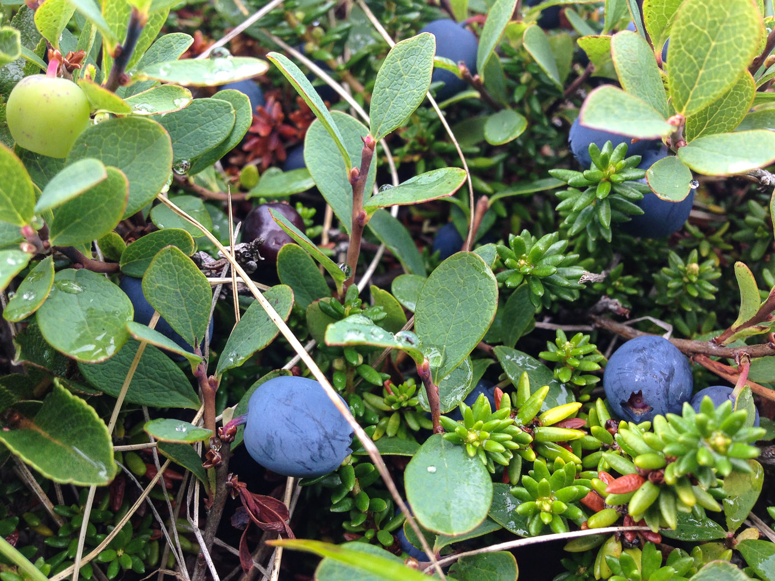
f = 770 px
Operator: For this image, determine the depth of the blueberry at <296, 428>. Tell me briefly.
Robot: About 75 mm.
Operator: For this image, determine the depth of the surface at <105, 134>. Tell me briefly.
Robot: About 74 mm.
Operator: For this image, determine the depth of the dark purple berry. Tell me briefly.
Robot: About 100 mm.
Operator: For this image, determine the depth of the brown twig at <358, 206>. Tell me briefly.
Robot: About 86 mm.
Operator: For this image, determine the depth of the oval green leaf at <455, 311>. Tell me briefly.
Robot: About 80 mm.
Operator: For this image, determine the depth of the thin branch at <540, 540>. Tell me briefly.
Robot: About 76 mm.
